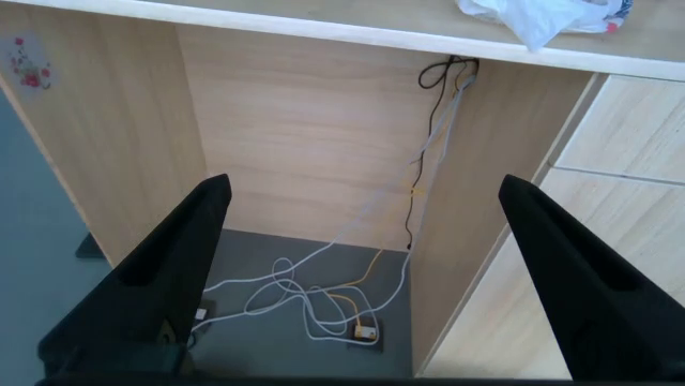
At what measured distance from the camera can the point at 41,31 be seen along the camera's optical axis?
0.56 m

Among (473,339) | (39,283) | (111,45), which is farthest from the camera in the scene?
(39,283)

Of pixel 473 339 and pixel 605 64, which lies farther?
pixel 473 339

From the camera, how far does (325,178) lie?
1184mm

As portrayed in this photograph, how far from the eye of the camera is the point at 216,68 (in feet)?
3.16

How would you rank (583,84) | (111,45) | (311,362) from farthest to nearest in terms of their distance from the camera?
(311,362)
(111,45)
(583,84)

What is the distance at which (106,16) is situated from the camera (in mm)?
677

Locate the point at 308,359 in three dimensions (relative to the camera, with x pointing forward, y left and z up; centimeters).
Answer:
(110.1, 11.3, -49.3)

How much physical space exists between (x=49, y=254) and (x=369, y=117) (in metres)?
1.23

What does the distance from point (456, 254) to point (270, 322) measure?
0.66 metres

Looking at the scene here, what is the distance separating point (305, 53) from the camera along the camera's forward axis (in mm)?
917

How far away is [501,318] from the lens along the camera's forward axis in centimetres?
77.0

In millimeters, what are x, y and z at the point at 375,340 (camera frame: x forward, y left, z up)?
(1141, -94, -449)

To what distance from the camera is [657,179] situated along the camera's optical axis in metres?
0.50

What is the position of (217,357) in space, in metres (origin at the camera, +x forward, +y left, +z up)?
(1.084, 0.387, -0.480)

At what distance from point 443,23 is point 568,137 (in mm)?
222

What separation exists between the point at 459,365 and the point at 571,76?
748 mm

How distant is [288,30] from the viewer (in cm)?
39.9

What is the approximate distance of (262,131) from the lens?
108.2 cm

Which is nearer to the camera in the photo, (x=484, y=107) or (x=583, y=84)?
(x=583, y=84)

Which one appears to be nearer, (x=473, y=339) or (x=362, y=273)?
(x=473, y=339)

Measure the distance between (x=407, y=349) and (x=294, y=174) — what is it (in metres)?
0.66

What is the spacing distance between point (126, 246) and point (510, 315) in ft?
2.87
